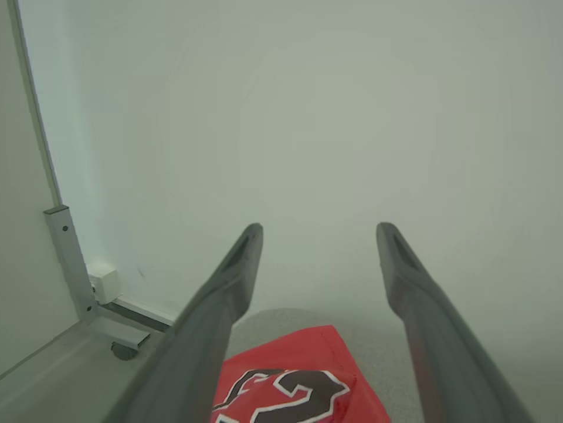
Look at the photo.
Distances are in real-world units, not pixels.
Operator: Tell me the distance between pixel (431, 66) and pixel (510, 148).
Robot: Looks like 158 millimetres.
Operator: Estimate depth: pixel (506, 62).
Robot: It's 334 millimetres away.
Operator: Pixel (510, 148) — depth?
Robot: 353 millimetres from the camera.
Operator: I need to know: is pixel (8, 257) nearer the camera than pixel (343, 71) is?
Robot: no
